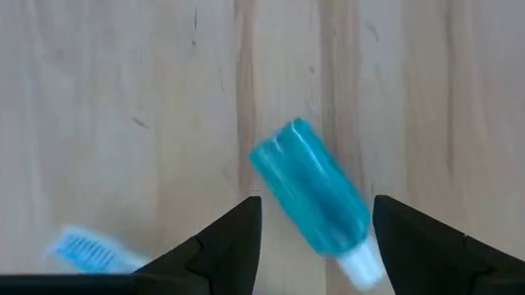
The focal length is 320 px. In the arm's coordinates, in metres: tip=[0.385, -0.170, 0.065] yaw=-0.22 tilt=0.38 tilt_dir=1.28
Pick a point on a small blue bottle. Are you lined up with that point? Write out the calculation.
Small blue bottle: at (316, 199)
Spot straight below the gripper: (304, 193)
Gap right in the image ~ 0.005 m
Gap up in the image ~ -0.003 m
Image right, in the arm's axes = (cos(yaw), sin(yaw)) = (cos(-0.22), sin(-0.22)) = (0.976, -0.218)
Image up, in the arm's axes = (-sin(yaw), cos(yaw)) = (0.218, 0.976)
Move = gap right * image right + gap up * image up = 0.005 * (0.976, -0.218) + (-0.003) * (0.218, 0.976) = (0.004, -0.004) m
New position = tip + move = (0.385, -0.170) + (0.004, -0.004) = (0.389, -0.174) m
Length of the move = sqrt(0.004**2 + (-0.004)**2) = 0.006 m
Lined up (within 0.02 m)? 0.006 < 0.02, so yes
